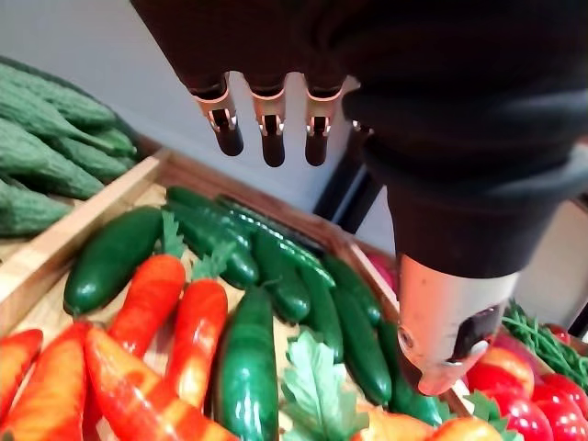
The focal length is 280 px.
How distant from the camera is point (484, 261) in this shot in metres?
0.060

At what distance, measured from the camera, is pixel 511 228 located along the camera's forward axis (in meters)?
0.056

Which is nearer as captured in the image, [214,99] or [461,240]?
[461,240]

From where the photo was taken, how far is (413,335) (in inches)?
2.99

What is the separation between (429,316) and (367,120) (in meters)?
0.051

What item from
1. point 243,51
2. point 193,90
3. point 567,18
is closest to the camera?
point 567,18

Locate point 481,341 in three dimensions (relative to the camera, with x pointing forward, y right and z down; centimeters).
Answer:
(7.4, 4.8, 3.0)

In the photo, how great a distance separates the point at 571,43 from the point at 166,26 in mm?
90

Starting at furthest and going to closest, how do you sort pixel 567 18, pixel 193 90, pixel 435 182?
pixel 193 90 > pixel 435 182 > pixel 567 18

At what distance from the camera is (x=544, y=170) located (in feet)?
0.169

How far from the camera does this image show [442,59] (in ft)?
0.156

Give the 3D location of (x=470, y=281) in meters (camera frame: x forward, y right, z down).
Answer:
(0.063, 0.038, 0.012)

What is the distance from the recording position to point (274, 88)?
0.127 metres

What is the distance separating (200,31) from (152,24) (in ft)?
0.042

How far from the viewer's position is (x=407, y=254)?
69mm

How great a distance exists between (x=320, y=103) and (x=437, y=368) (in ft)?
0.411

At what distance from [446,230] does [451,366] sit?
0.142 feet

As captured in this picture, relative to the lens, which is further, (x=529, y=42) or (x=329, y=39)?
(x=329, y=39)

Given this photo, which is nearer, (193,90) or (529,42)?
(529,42)

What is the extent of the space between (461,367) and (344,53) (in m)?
0.087

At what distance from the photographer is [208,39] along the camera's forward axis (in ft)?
0.256

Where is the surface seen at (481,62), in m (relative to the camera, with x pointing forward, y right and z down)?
(0.045, 0.029, -0.027)

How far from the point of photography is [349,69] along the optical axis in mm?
64
